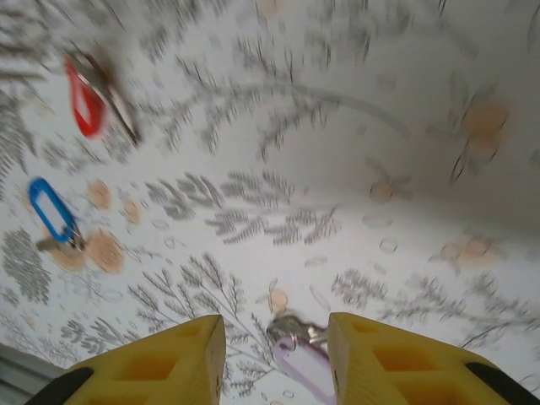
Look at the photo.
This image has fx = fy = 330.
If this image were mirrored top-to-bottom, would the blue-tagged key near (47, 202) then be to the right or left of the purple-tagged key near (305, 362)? left
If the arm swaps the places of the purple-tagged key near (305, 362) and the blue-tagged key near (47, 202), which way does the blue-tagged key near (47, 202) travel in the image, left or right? right
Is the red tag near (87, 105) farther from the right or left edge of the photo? right
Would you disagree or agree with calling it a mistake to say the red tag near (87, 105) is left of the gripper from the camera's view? disagree
